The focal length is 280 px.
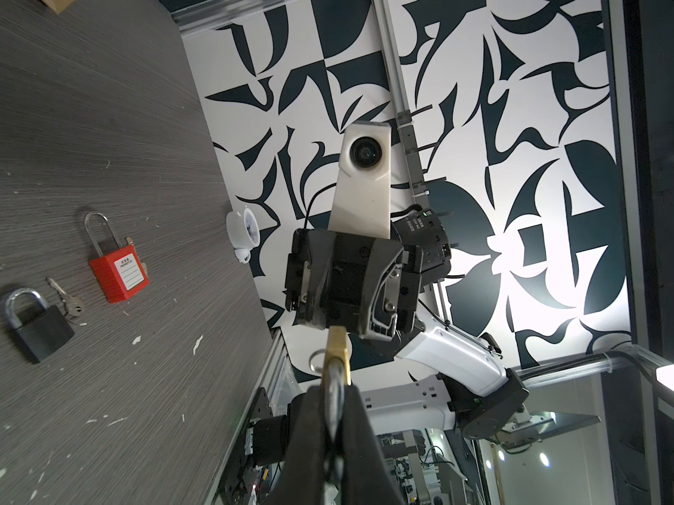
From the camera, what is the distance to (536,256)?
29.12 inches

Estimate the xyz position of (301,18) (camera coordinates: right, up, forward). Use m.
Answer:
(-0.084, 0.510, 0.635)

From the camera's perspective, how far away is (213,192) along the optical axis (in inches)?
22.66

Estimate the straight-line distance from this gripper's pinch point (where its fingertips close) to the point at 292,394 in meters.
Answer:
0.72

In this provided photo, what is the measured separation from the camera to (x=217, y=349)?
46.4cm

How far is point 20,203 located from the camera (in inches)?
8.67

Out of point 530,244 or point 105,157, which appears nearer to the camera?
point 105,157

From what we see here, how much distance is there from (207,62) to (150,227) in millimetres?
493

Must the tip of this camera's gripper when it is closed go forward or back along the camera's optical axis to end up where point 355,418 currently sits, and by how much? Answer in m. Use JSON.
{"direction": "back", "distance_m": 0.019}

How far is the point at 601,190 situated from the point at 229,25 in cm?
97.4

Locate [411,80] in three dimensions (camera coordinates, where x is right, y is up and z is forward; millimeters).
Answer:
(175, 380, 658)

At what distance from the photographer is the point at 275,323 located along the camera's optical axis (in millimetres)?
787

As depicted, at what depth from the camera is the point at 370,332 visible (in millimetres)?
172

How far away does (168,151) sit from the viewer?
0.44m

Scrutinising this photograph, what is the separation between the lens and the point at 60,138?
0.27m

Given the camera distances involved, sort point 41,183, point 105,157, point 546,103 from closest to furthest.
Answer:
point 41,183
point 105,157
point 546,103

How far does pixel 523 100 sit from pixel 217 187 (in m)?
0.73

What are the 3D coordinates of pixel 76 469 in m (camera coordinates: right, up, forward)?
(-0.207, -0.160, 0.225)

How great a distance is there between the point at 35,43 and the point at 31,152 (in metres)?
0.11

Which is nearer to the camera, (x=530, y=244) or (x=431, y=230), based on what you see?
(x=431, y=230)

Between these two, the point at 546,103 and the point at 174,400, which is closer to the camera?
the point at 174,400

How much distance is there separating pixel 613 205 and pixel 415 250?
80.5 cm

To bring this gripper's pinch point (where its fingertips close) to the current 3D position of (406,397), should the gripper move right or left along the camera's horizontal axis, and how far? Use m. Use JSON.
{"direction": "right", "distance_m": 0.109}

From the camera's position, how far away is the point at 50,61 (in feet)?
0.89

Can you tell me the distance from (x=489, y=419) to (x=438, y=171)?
500 millimetres

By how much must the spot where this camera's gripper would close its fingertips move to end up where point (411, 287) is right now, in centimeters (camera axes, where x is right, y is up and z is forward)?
(5.8, 2.4, 11.4)

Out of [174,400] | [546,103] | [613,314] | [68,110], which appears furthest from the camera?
[613,314]
